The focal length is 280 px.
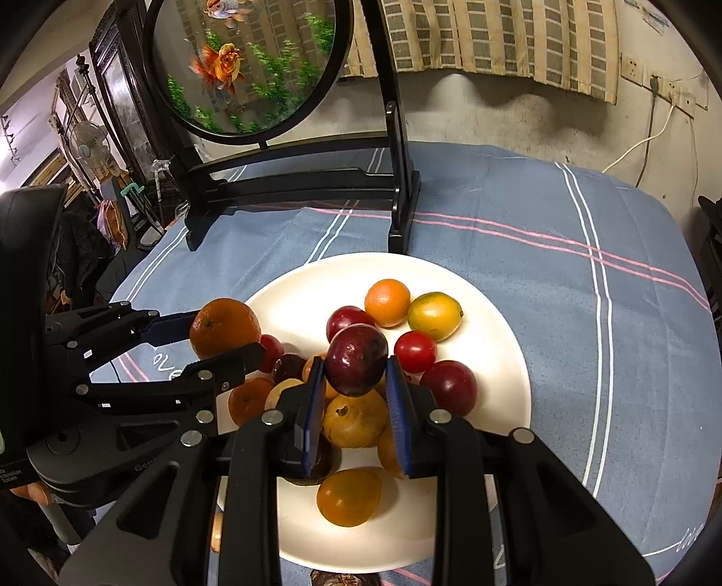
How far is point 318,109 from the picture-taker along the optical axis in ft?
2.827

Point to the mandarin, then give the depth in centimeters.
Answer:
(225, 326), 14.2 centimeters

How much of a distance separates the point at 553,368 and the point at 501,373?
0.051 meters

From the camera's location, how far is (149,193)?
128.7 centimetres

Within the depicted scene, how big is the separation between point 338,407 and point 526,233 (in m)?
0.249

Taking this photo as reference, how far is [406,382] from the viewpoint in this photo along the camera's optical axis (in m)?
0.098

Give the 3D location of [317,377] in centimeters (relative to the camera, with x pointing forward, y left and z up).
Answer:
(10.4, 1.6, -3.2)

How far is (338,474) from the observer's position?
14.2cm

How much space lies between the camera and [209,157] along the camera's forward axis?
0.990m

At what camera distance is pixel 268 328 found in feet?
0.809

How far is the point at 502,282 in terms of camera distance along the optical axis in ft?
0.745

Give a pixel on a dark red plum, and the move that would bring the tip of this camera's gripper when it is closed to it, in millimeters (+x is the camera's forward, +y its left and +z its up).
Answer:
[356, 360], offset (-23, 2, 10)

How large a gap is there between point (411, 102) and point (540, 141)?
0.440 meters

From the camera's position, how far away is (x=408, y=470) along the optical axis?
65mm

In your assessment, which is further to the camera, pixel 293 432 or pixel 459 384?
pixel 459 384

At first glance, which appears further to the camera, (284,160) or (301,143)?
(284,160)

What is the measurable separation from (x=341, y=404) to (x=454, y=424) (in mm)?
111

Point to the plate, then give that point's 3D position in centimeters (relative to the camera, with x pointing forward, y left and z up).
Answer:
[492,333], at (18.5, -9.8, -2.9)

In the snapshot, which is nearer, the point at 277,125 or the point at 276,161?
the point at 277,125

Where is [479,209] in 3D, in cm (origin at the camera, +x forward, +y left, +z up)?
(28.9, -14.0, 9.8)
